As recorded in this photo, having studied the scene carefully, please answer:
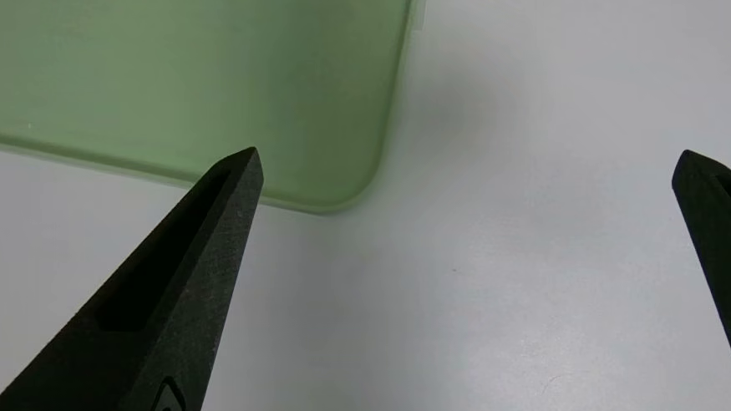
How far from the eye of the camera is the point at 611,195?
0.285 meters

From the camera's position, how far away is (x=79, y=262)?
0.331 m

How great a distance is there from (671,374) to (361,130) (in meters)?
0.216

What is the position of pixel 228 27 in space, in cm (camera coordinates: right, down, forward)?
(-7.7, -10.2, 31.5)

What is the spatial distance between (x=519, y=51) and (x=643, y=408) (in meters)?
0.208

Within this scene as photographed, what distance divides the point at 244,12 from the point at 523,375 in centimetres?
25.7

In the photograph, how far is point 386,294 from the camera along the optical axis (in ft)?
0.998

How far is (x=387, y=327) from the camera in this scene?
0.999ft

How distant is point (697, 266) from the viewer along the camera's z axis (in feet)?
0.912

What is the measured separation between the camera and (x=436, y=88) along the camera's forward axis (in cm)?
29.8

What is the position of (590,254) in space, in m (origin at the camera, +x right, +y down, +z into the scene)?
(0.123, 0.027, 0.287)

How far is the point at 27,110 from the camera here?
33.3cm

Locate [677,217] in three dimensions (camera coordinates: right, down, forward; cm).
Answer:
(17.0, 0.7, 27.9)

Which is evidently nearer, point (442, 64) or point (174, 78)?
point (442, 64)

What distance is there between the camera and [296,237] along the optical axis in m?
0.311

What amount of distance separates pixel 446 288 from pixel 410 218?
1.72 inches

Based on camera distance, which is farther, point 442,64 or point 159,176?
point 159,176

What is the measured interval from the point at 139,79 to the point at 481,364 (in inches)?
9.94

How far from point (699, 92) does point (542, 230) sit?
11.4cm

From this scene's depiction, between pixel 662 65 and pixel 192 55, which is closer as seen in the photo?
pixel 662 65

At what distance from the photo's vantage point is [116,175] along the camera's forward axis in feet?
1.070
